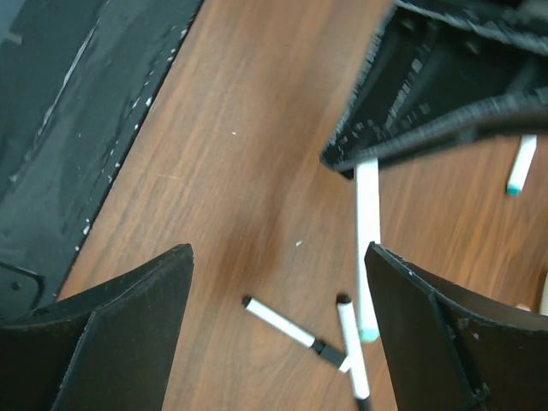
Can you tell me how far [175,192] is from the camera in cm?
27.9

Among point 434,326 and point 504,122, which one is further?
point 504,122

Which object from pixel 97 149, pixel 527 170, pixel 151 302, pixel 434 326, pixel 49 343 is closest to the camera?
pixel 49 343

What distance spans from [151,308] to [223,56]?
24.8cm

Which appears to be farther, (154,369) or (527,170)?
(527,170)

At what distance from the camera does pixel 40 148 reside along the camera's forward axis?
25.4cm

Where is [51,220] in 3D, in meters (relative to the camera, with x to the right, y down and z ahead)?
(-0.175, 0.007, 0.255)

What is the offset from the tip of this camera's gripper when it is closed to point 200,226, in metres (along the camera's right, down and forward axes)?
(-0.066, -0.005, 0.133)

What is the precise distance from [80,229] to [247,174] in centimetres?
13.9

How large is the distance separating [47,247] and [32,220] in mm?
23

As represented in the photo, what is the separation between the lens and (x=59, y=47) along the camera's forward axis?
0.258 m

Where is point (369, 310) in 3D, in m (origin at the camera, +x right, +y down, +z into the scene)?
(0.043, 0.048, 0.162)

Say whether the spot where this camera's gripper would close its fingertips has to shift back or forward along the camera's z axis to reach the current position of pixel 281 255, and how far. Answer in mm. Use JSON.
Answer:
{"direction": "forward", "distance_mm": 147}

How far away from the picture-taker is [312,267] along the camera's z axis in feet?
0.991

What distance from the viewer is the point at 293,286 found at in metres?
0.298

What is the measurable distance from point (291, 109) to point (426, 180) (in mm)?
149

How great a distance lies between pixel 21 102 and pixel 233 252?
0.649 feet

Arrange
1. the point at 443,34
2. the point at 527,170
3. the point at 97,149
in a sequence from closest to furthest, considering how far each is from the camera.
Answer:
the point at 443,34 → the point at 97,149 → the point at 527,170

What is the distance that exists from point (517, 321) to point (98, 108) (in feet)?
0.965

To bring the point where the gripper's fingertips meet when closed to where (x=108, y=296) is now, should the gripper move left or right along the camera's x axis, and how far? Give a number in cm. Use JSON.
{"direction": "left", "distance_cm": 4.4}

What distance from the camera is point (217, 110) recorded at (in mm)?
288

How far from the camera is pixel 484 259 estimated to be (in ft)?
1.115

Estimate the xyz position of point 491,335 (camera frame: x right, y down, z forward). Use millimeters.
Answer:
(39, 23, 61)

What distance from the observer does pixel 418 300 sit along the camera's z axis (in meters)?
0.093

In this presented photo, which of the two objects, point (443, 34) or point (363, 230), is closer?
point (443, 34)

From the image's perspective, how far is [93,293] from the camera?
90 mm

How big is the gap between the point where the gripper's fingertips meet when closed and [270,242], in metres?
0.146
